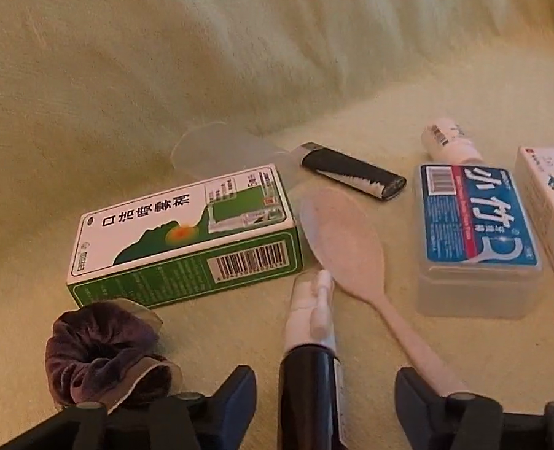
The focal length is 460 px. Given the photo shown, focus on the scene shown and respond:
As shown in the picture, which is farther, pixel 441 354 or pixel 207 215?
pixel 207 215

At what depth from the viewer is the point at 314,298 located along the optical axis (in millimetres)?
193

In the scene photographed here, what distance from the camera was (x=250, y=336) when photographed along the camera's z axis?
198 mm

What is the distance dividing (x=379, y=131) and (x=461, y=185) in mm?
127

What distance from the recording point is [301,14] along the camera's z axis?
303 millimetres

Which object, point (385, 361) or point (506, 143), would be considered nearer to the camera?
point (385, 361)

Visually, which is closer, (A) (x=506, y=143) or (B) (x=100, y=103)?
(B) (x=100, y=103)

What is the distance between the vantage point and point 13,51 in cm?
20.5

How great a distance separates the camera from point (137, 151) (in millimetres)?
280

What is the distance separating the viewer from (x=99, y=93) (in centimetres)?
24.6

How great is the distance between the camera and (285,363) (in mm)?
159

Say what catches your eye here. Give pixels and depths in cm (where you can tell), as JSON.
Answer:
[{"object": "dark glass spray bottle", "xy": [314, 403]}, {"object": "pale yellow-green fleece cover", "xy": [154, 59], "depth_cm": 25.5}]

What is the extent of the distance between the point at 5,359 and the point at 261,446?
150 mm

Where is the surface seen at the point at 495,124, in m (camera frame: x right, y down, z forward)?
(0.166, -0.081, 0.320)

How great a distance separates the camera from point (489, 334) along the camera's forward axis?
182mm

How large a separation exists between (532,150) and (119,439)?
0.254 m

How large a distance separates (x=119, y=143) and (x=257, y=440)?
19.4 cm

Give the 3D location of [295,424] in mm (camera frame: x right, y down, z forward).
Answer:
(5, 64, 138)
